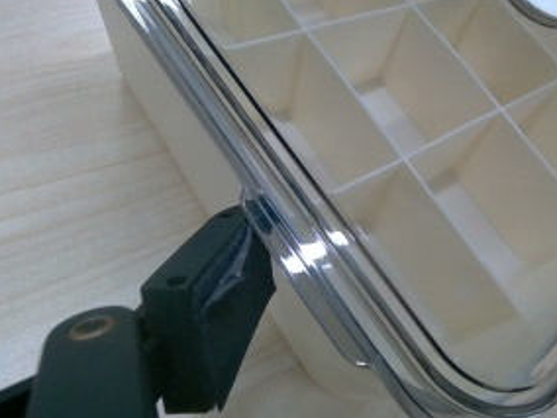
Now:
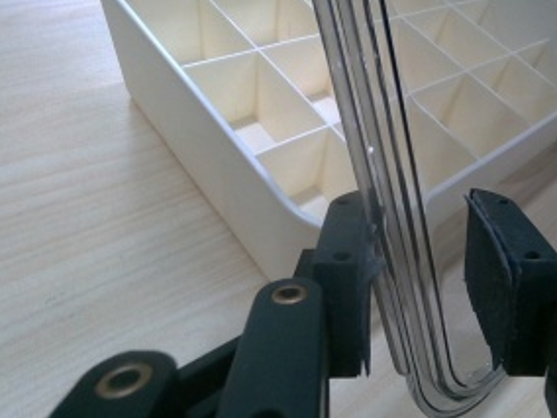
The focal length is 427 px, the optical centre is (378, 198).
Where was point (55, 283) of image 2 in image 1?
[7, 368]
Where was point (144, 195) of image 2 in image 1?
[137, 227]
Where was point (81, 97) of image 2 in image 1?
[55, 71]
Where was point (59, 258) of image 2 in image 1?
[14, 326]
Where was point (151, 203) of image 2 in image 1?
[147, 240]
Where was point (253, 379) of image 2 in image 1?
on the gripper
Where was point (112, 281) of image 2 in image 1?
hidden
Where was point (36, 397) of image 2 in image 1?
out of view
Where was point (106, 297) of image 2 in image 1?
hidden
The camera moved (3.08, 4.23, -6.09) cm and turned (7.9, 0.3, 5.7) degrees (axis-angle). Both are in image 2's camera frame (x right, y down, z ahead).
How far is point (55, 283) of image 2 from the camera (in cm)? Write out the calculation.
In image 1: (7, 368)
Lens distortion: small
With the camera's turn undone = (7, 368) rotated by (-7.9, -0.3, -5.7) degrees = (-2, 482)
Disparity in y = 482 - 283 = 199 px
Pixels from centre = 482 - 198 = 284 px
Depth = (focal length · move down - pixels from centre · move ahead) / disparity = (427 · 4.23 - 284 · (-6.09)) / 199 = (1806.21 - (-1729.56)) / 199 = 3535.77 / 199 = 17.8 cm
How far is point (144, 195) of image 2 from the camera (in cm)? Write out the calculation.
In image 1: (137, 227)
Lens distortion: small
With the camera's turn undone = (137, 227) rotated by (-7.9, -0.3, -5.7) degrees = (136, 312)
Disparity in y = 312 - 195 = 117 px
Pixels from centre = 312 - 198 = 114 px
Depth = (focal length · move down - pixels from centre · move ahead) / disparity = (427 · 4.23 - 114 · (-6.09)) / 117 = (1806.21 - (-694.26)) / 117 = 2500.47 / 117 = 21.4 cm
